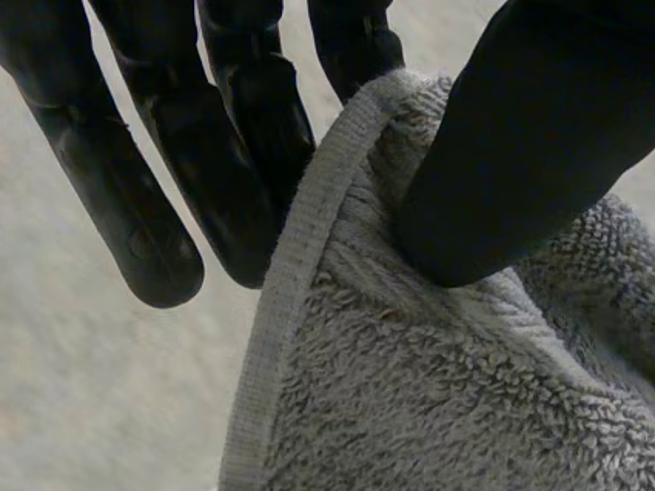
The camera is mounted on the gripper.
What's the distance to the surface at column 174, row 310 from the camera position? The depth is 63.8 centimetres.
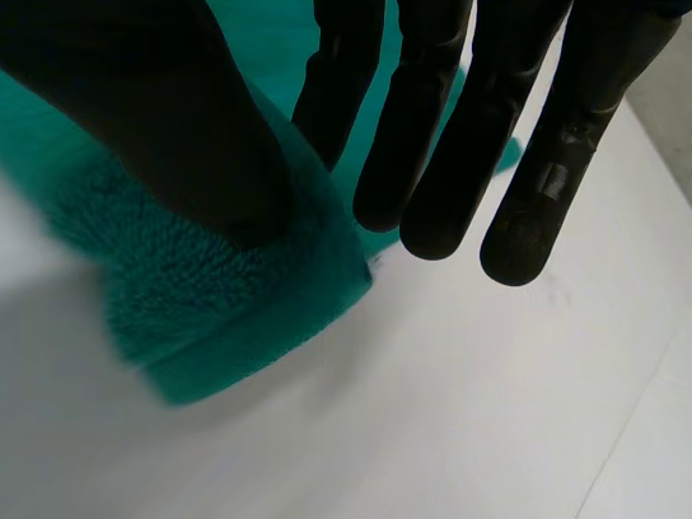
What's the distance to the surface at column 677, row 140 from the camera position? The depth is 58.4 centimetres.
